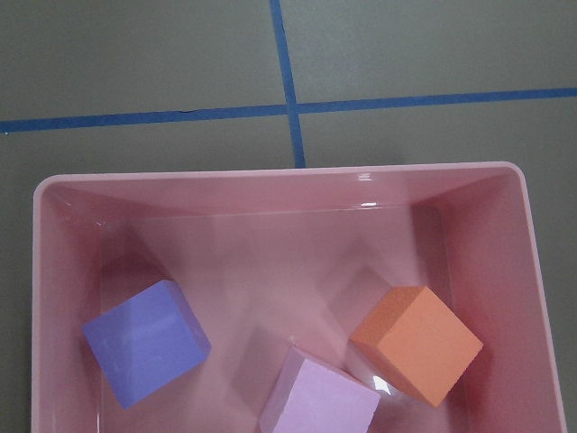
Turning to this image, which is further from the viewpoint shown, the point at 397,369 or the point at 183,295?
the point at 183,295

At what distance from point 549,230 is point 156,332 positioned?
1.240 ft

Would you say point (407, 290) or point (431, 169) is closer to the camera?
point (431, 169)

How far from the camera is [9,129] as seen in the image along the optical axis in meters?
0.351

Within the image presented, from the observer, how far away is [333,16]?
1.358 feet

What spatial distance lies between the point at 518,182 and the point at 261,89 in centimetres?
23.2

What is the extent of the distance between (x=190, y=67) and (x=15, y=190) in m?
0.182

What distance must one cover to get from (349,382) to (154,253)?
0.186 metres

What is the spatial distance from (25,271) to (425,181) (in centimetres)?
32.4

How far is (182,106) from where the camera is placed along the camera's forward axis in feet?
1.236

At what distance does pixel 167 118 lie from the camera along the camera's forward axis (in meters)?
0.373

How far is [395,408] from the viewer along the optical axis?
360mm

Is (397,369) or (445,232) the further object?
(445,232)

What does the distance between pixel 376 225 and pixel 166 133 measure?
207 mm

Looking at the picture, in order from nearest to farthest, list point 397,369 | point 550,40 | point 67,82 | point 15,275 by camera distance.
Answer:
point 397,369 → point 15,275 → point 67,82 → point 550,40

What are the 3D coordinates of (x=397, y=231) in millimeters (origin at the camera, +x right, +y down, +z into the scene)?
(100, 12, 387)

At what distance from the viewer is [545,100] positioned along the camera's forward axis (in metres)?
0.437

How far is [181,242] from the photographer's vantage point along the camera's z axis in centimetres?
35.5

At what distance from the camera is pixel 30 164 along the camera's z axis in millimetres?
349

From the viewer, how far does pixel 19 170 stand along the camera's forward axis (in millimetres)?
347

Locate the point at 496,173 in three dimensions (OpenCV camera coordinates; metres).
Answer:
(0.154, -0.033, 0.311)

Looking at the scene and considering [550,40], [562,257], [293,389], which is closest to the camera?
[293,389]

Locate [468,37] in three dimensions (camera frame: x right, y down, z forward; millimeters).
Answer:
(187, -188, 434)
